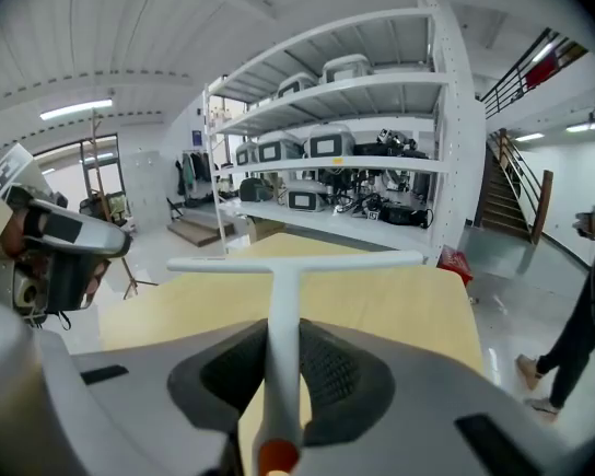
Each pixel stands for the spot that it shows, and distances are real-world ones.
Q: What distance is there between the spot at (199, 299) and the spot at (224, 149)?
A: 6.291 m
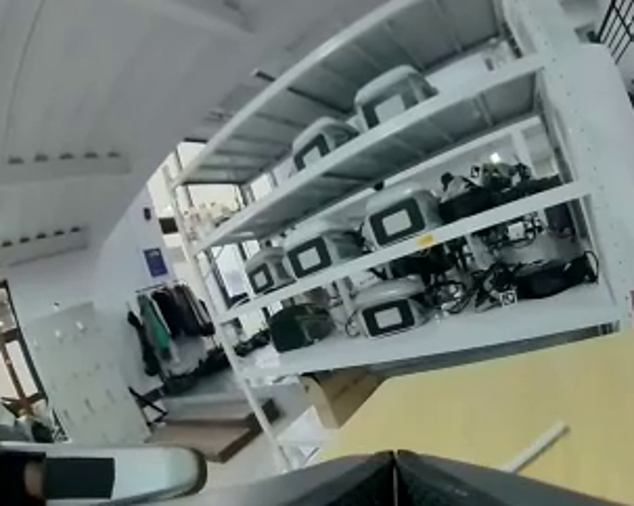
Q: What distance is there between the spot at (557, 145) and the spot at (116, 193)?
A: 4.088 m
